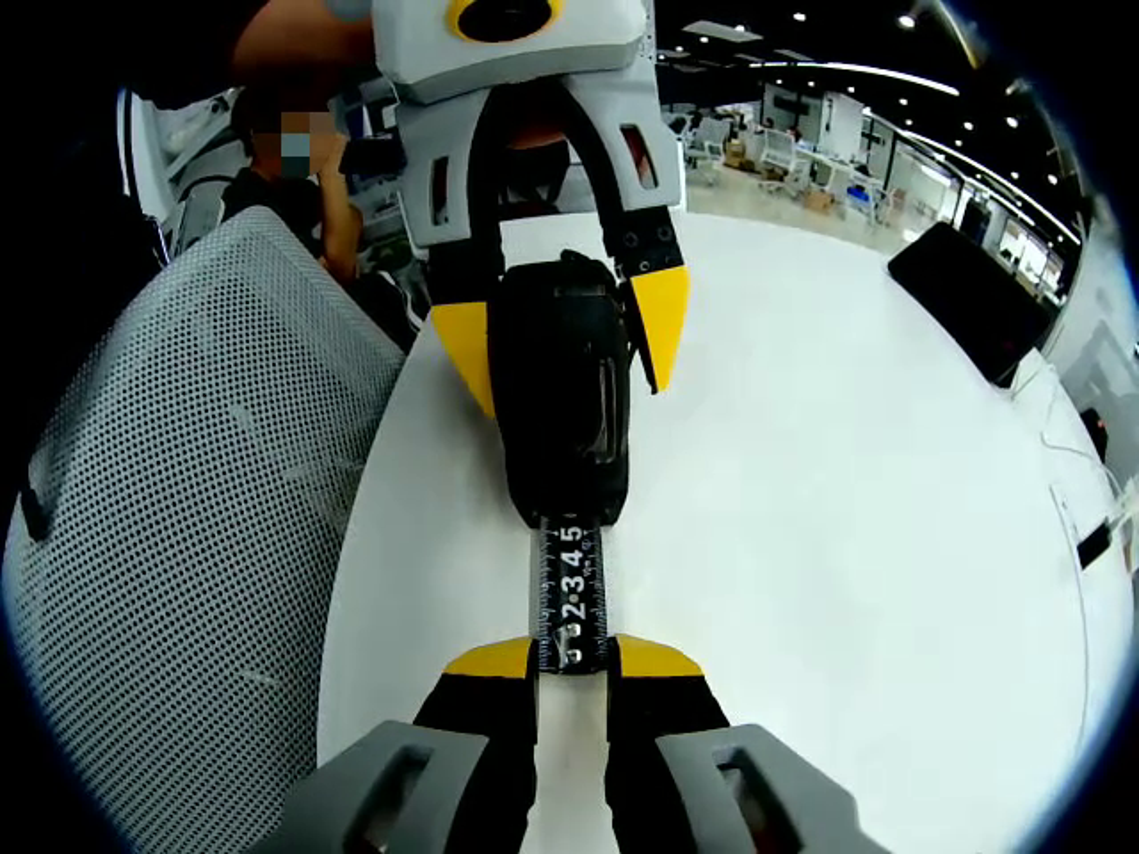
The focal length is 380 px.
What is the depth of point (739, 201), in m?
2.294
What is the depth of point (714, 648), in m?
0.118
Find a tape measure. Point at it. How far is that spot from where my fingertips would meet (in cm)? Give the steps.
Where the fingertips would meet: at (583, 623), depth: about 12.5 cm
Tape measure: at (572, 570), depth: about 12.7 cm
Ahead = object depth - fingertip depth = 12.7 - 12.5 = 0.2 cm
Right of the fingertips: about -0.4 cm
Down from the fingertips: about -2.0 cm
Total distance = sqrt(ahead^2 + right^2 + down^2) = sqrt(0.2^2 + (-0.4)^2 + (-2.0)^2) = 2.0 cm
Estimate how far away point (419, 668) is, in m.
0.117
